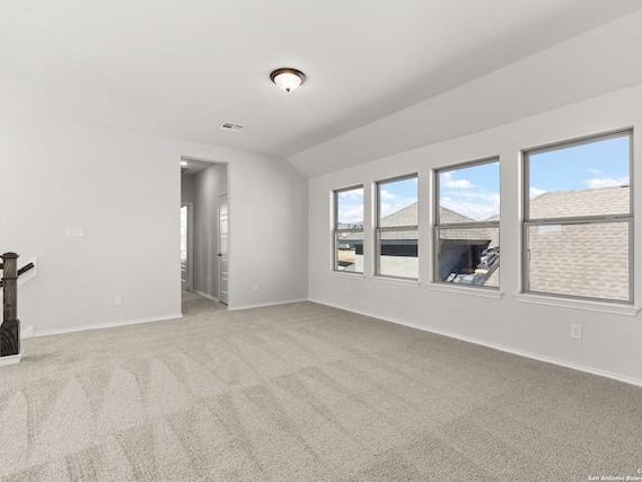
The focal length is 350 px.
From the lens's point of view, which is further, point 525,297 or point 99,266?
point 99,266

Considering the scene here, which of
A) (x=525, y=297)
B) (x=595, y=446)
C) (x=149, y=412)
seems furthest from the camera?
(x=525, y=297)

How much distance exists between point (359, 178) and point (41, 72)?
13.0 ft

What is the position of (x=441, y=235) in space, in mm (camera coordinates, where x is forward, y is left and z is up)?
(4412, -1548, 72)

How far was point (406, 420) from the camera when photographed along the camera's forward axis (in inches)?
85.4

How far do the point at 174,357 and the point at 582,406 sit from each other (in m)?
3.36

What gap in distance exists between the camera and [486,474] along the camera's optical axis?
65.7 inches

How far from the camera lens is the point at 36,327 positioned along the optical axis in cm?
417

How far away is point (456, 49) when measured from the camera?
2.67 meters

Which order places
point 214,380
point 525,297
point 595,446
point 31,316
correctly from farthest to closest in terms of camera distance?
point 31,316 > point 525,297 > point 214,380 > point 595,446

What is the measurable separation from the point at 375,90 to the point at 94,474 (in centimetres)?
356

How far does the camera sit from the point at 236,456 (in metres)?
1.81

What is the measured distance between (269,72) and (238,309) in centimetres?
377

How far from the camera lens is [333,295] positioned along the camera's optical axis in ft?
19.7

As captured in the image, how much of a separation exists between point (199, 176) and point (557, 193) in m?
6.66

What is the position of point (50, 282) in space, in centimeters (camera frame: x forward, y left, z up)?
(425, 330, -51)

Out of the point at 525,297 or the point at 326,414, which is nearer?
the point at 326,414

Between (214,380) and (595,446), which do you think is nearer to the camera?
(595,446)

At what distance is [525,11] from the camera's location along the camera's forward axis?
223 cm

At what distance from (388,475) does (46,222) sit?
4691 millimetres

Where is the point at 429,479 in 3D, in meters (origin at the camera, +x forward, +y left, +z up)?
(1.65, -0.52, -1.14)

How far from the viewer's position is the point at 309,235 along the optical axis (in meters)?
6.61

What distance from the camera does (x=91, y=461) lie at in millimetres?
1781
